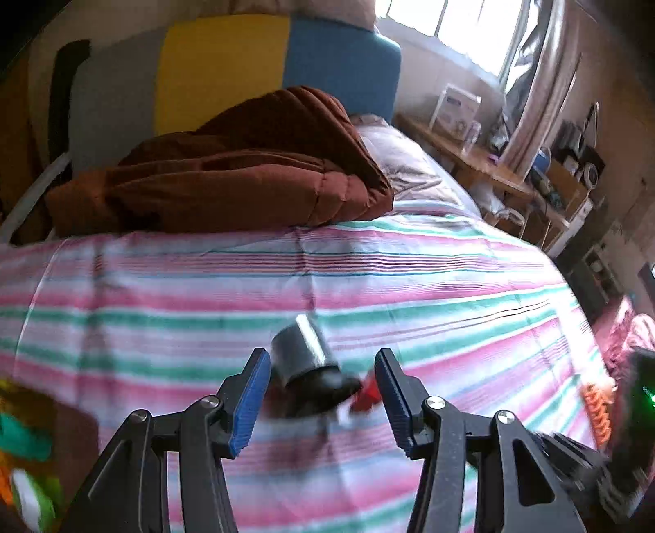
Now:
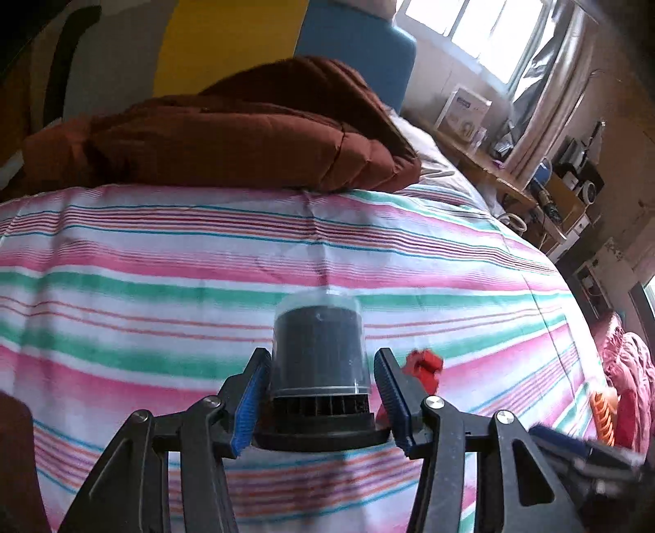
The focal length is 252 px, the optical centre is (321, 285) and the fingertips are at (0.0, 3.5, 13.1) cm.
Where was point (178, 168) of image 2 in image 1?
[192, 219]
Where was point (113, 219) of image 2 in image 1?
[143, 266]
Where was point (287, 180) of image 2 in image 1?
[280, 222]
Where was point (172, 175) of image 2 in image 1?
[187, 224]
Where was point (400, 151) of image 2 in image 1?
[375, 183]
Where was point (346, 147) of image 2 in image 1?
[324, 191]
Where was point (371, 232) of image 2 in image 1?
[352, 258]
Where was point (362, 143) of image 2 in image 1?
[339, 183]
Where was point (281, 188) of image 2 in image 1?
[277, 227]
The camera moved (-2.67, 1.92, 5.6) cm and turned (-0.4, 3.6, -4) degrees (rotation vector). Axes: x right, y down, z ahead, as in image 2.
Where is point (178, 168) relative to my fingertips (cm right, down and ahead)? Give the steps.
In image 1: (192, 219)
Lens distortion: too large to triangulate
Depth by eye ≈ 18.4 cm
Right of the camera ≈ -13.0 cm
Down from the camera ≈ -10.6 cm
Offset = (right, down, depth) - fingertips = (-13.0, -10.6, 18.4) - (0.0, 3.5, 13.1) = (-13.0, -14.1, 5.3) cm
Would the fingertips close on that exact spot? no
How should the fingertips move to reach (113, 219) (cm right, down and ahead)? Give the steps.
In image 1: (143, 266)
Lens distortion: too large to triangulate
Depth by eye ≈ 14.8 cm
Right of the camera ≈ -17.1 cm
Down from the camera ≈ -5.4 cm
Offset = (right, down, depth) - fingertips = (-17.1, -5.4, 14.8) - (0.0, 3.5, 13.1) = (-17.1, -8.9, 1.7) cm
Would the fingertips close on that exact spot? no
